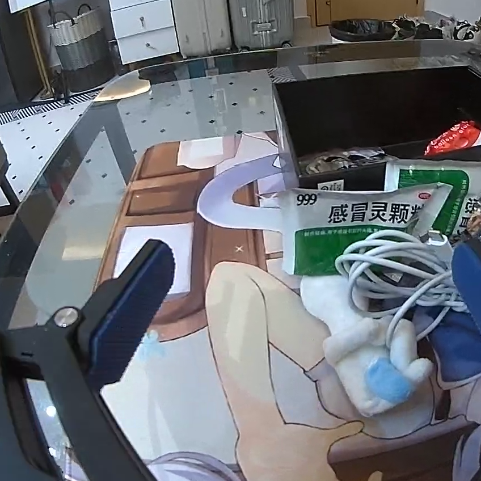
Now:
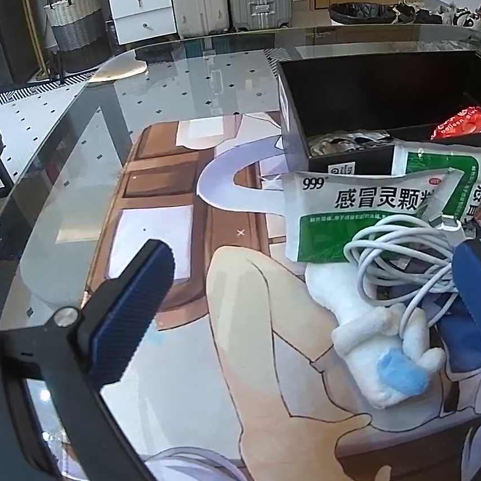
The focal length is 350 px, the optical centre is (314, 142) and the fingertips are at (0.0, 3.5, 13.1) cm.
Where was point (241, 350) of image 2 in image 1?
[238, 360]
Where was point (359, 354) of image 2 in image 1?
[349, 364]
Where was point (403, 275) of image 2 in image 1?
[395, 288]
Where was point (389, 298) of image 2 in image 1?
[381, 310]
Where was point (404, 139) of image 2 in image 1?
[397, 155]
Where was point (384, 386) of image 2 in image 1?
[372, 395]
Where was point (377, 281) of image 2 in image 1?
[368, 294]
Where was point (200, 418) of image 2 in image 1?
[200, 425]
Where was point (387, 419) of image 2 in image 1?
[378, 426]
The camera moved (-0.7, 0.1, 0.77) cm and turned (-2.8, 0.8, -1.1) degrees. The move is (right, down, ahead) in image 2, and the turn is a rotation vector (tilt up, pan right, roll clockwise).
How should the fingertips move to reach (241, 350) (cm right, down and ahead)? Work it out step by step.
Match in image 1: (238, 360)
Lens distortion: too large to triangulate
Depth ~ 14.8 cm
Right of the camera ~ -3.6 cm
Down from the camera ~ 10.3 cm
Offset = (right, down, depth) - fingertips = (-3.6, 10.3, 14.8) - (0.0, 3.5, 13.1) = (-3.6, 6.8, 1.7) cm
Between the fingers? no
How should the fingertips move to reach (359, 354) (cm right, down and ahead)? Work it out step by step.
Match in image 1: (349, 364)
Lens distortion: too large to triangulate
Depth ~ 12.9 cm
Right of the camera ~ 2.0 cm
Down from the camera ~ 9.1 cm
Offset = (right, down, depth) - fingertips = (2.0, 9.1, 12.9) - (0.0, 3.5, 13.1) = (2.0, 5.6, -0.2) cm
Between the fingers? no
